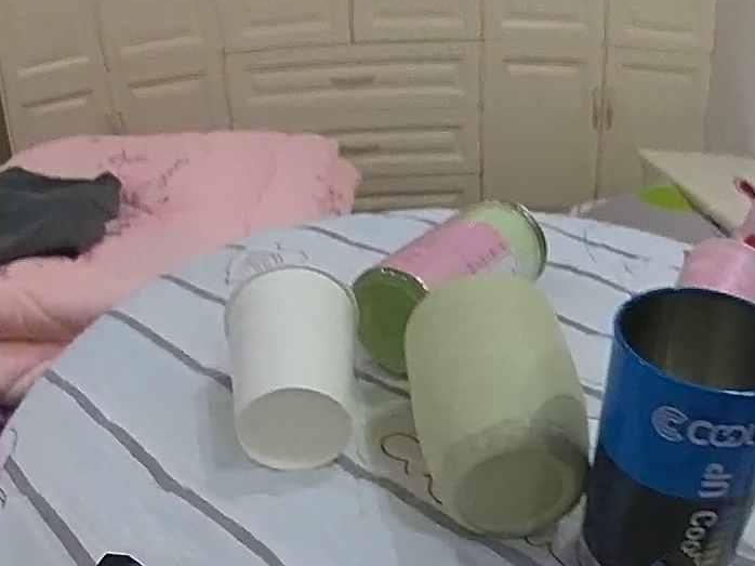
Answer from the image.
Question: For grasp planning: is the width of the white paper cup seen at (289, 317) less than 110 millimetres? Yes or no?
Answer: yes

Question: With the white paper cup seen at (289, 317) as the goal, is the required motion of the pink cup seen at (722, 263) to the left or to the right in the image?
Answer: left

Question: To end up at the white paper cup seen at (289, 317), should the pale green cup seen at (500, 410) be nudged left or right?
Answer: left

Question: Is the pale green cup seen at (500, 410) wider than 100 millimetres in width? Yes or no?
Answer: no

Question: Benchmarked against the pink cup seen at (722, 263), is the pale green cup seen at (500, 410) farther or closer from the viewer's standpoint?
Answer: closer

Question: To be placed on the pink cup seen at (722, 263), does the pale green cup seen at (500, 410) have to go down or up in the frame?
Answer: up

